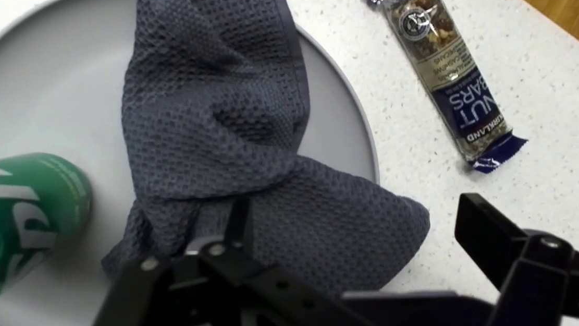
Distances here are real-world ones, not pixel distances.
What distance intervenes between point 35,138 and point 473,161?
0.946 ft

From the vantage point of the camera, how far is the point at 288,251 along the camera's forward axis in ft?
0.74

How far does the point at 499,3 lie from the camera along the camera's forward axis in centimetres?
27.6

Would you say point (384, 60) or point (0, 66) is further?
point (384, 60)

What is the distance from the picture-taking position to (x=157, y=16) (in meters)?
0.20

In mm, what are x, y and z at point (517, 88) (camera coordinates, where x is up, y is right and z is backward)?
(56, 170, -289)

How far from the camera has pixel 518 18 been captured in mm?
281

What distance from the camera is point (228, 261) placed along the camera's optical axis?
0.11m

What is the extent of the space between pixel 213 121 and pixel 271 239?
77 millimetres

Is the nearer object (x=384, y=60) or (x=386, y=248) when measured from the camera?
(x=386, y=248)

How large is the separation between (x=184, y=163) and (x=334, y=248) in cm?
10.1

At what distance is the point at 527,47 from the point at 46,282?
37.0 centimetres

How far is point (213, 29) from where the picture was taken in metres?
0.21

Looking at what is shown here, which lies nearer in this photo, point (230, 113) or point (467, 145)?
point (230, 113)

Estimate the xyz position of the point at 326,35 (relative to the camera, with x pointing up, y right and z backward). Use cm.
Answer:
(8.5, 2.5, -25.5)

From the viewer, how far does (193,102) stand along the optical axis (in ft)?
0.67

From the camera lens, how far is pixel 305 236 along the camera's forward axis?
0.23 metres
